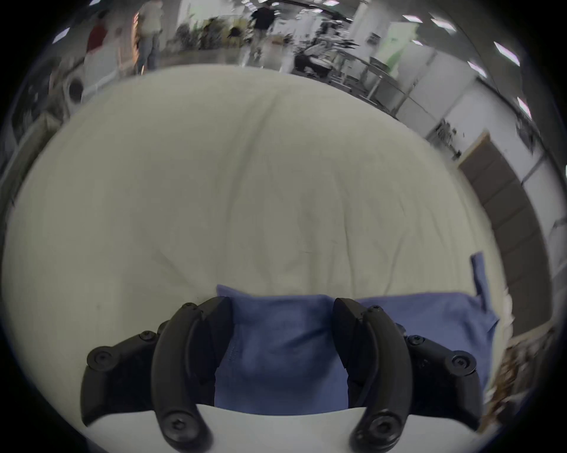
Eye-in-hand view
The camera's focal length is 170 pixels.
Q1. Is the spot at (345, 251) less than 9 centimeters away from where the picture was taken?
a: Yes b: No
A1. b

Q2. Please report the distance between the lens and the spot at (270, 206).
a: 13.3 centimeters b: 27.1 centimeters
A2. a

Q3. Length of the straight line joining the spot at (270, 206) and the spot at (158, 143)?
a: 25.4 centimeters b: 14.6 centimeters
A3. b

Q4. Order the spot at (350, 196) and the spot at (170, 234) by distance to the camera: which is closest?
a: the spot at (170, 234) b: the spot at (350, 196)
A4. a

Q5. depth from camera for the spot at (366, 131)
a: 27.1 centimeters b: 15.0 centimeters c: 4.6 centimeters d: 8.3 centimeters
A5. a

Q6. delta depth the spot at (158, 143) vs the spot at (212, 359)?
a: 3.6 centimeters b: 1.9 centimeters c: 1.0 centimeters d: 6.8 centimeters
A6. d

